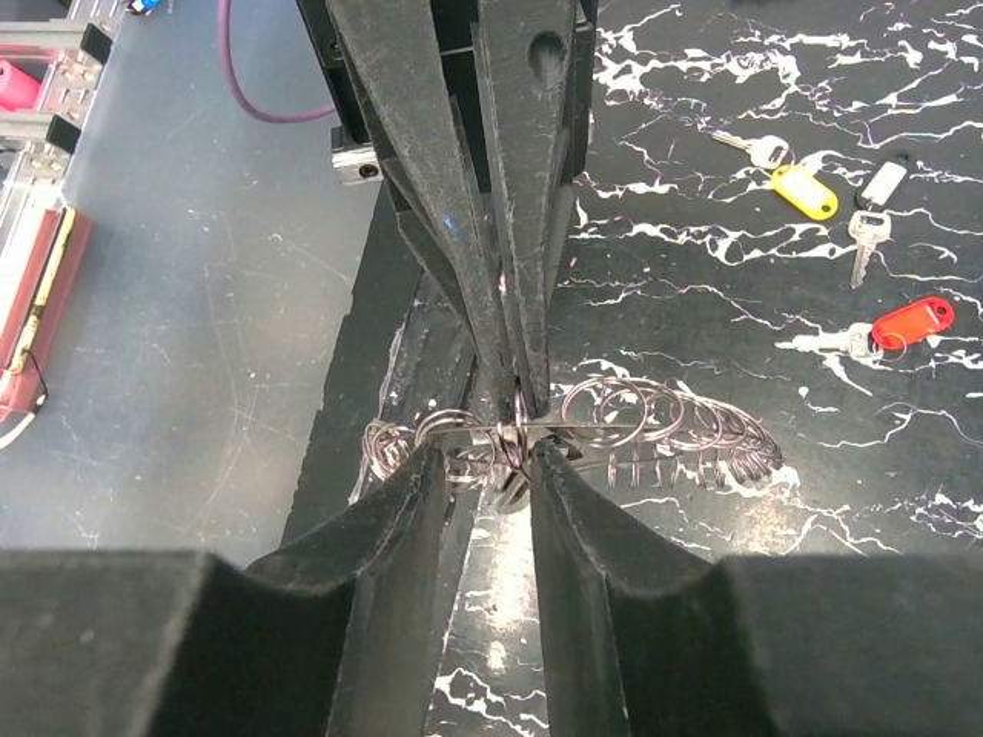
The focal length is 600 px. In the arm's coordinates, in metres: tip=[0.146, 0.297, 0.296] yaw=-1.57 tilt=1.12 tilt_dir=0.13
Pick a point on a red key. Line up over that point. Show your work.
Red key: at (930, 315)
Where the gripper would land: (598, 498)
Offset right in the image: about 0.212 m
Offset up in the image: about 0.111 m
Image right, in the arm's axes = (cos(yaw), sin(yaw)) = (cos(-1.57), sin(-1.57)) = (0.001, -1.000)
Image up, in the arm's axes = (-sin(yaw), cos(yaw)) = (1.000, 0.001)
Move = offset right * image right + offset up * image up = 0.212 * (0.001, -1.000) + 0.111 * (1.000, 0.001) = (0.111, -0.212) m
New position = tip + move = (0.146, 0.297) + (0.111, -0.212) = (0.257, 0.085) m
Length of the move = sqrt(0.111^2 + (-0.212)^2) = 0.239 m
Lined up before moving (within 0.02 m)? 0.239 >= 0.02, so no
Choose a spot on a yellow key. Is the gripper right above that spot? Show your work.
Yellow key: at (796, 185)
Where the gripper would land: (598, 498)
Offset right in the image: about 0.145 m
Offset up in the image: about 0.211 m
Image right, in the arm's axes = (cos(yaw), sin(yaw)) = (cos(-1.57), sin(-1.57)) = (0.001, -1.000)
Image up, in the arm's axes = (-sin(yaw), cos(yaw)) = (1.000, 0.001)
Move = offset right * image right + offset up * image up = 0.145 * (0.001, -1.000) + 0.211 * (1.000, 0.001) = (0.211, -0.145) m
New position = tip + move = (0.146, 0.297) + (0.211, -0.145) = (0.357, 0.152) m
Length of the move = sqrt(0.211^2 + (-0.145)^2) = 0.256 m
Lined up (within 0.02 m)? 0.256 >= 0.02, so no
